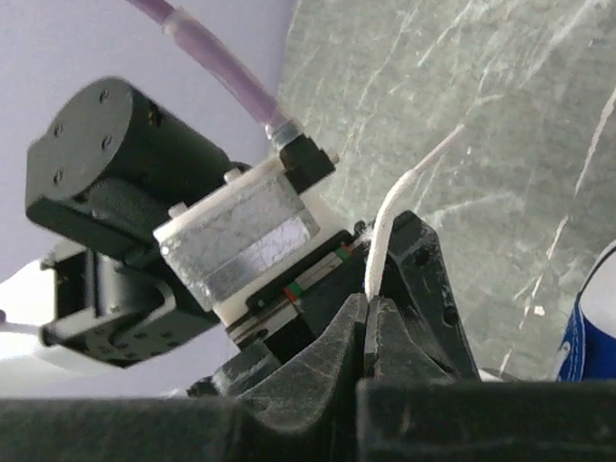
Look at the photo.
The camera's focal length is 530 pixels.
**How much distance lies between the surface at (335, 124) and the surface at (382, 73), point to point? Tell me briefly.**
10.2 centimeters or so.

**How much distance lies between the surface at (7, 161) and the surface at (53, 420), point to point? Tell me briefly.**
72.6 centimeters or so.

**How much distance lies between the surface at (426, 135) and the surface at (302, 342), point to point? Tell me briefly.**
26.6 centimeters or so.

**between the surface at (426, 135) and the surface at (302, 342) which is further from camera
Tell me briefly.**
Looks like the surface at (426, 135).

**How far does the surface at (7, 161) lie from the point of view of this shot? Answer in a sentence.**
I'd estimate 67.6 centimeters.

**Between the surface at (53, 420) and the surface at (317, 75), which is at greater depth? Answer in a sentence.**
My answer is the surface at (317, 75).

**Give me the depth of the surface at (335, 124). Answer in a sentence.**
It's roughly 57.5 centimeters from the lens.

